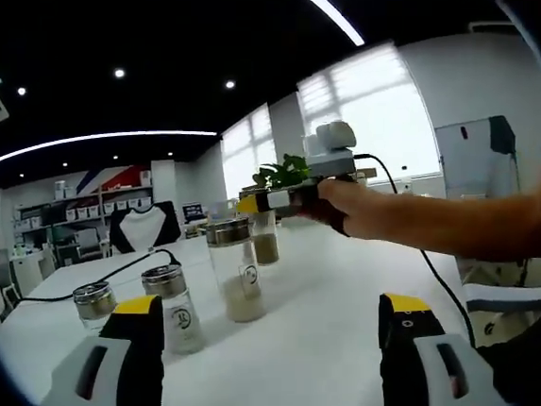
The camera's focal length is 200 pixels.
Prompt: Which of the spot at <133, 167> and the spot at <360, 79> is at the front, depth-wise?
A. the spot at <133, 167>
B. the spot at <360, 79>
Response: B

Prompt: Which of the spot at <336, 328> and the spot at <366, 88> is at the front, depth-wise?
A. the spot at <336, 328>
B. the spot at <366, 88>
Response: A

Prompt: Which of the spot at <416, 109> and the spot at <173, 349> is at the front, depth-wise?
A. the spot at <173, 349>
B. the spot at <416, 109>
Response: A

Prompt: Looking at this photo, what's the depth of the spot at <234, 177>?
A. 9 feet
B. 21 feet
C. 14 feet
Response: C

